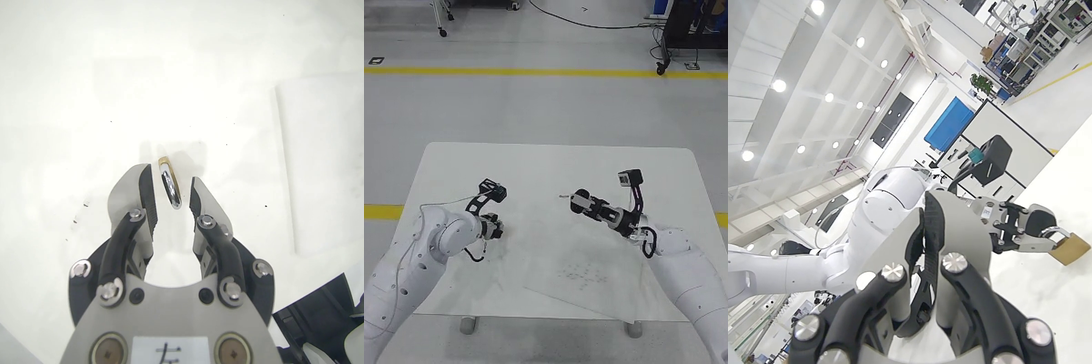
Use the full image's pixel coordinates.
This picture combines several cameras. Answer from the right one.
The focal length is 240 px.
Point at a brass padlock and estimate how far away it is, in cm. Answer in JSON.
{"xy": [1071, 251], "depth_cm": 32.4}
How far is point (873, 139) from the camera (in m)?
6.252
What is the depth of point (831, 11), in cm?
351.3
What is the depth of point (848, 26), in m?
4.128
